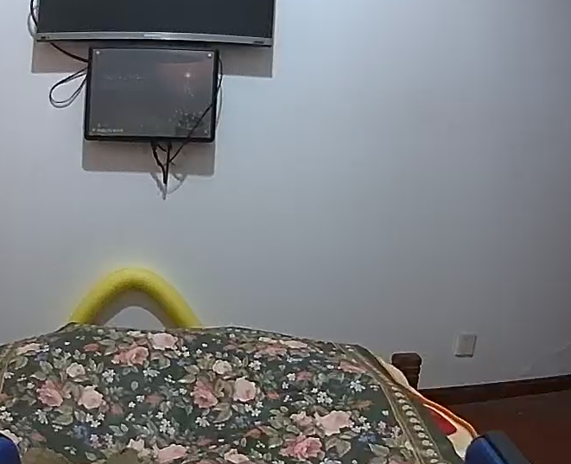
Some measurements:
Find the distance between the point at (381, 417) and the camera. Roughly is fine.
0.8 m

Find the distance between the point at (174, 193) and the camera. Roughly is fine.
1.7 m

Find the distance between the point at (285, 98) and the camera. Roughly is fine.
1.7 m

Find the distance between the point at (227, 97) and the camera. Roughly is fine.
1.7 m

Find the distance between the point at (163, 219) and the camera. Roughly is fine.
1.7 m

